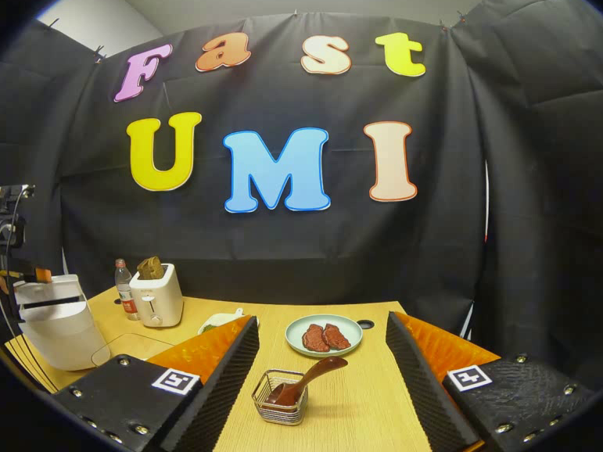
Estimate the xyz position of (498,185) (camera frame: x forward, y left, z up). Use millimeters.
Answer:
(635, -645, 141)

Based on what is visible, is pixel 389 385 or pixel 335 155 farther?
pixel 335 155

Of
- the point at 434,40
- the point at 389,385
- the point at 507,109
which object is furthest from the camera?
the point at 434,40

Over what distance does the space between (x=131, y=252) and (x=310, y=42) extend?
1.191 metres

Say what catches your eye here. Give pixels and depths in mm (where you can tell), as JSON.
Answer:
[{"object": "wire holder", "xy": [280, 408]}, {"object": "wooden spoon", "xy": [328, 366], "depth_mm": 283}, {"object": "cooker", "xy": [58, 326]}, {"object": "wooden table", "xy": [357, 412]}]

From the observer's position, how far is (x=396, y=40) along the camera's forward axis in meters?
0.716

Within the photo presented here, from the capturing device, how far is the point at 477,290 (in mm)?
728

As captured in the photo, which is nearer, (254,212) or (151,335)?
(151,335)

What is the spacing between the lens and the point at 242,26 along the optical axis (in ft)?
2.443

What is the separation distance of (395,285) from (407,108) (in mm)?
707

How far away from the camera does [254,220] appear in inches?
32.20

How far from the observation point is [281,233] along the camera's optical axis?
2.678 ft

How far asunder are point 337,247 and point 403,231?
0.751 ft

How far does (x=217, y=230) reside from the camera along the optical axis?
82.9 cm

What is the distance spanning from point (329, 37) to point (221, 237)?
0.976m

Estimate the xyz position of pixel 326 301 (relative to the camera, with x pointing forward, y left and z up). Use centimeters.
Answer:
(82.7, -8.2, -29.3)

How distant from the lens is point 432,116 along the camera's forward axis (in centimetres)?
73.2

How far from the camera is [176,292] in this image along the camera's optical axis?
72.3 centimetres
